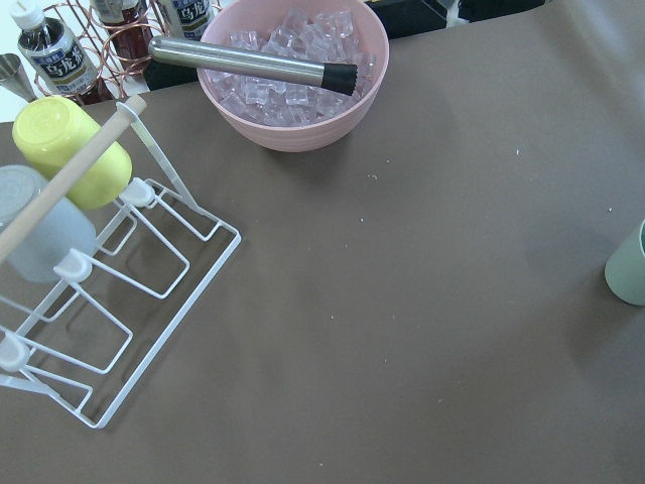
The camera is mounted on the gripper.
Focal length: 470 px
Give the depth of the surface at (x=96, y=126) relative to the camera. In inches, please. 15.8 inches
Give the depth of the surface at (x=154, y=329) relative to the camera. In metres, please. 0.468 metres
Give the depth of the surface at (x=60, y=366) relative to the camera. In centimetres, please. 45.7 centimetres
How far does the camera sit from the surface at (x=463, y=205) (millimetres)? 508 millimetres
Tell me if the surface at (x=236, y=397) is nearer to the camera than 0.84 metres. yes
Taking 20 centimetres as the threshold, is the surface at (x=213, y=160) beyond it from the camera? yes
